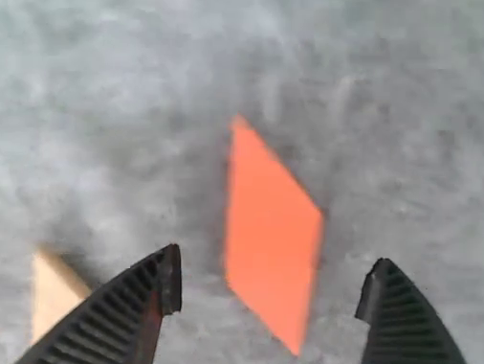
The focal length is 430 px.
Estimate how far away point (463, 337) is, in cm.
14.7
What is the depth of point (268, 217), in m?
0.134
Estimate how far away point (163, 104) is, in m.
0.125
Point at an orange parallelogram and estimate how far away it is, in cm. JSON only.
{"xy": [272, 236], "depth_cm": 13.6}
